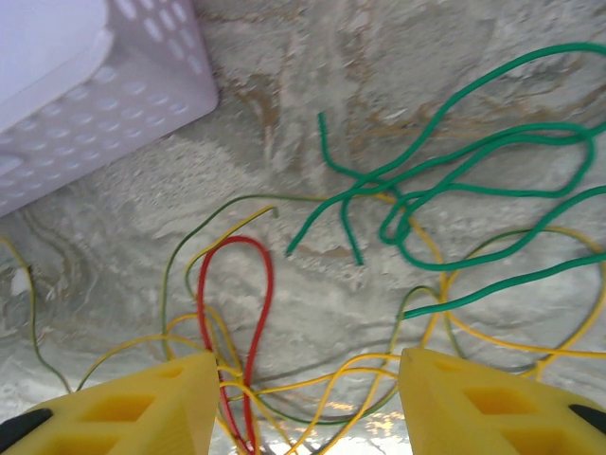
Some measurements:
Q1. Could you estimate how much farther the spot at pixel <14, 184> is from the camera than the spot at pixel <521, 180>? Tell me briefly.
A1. About 1.8 in.

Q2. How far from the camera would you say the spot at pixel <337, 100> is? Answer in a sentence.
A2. It's 7.0 in away.

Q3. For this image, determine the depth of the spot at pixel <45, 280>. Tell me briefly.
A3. Approximately 9.2 in.

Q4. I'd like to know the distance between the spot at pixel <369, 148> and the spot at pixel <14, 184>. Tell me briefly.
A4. About 7.4 in.

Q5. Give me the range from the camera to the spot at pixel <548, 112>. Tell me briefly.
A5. 5.9 in or so.

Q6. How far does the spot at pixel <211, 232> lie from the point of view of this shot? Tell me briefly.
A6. Roughly 7.8 in from the viewpoint.

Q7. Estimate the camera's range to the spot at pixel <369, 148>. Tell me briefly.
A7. Looks like 6.8 in.

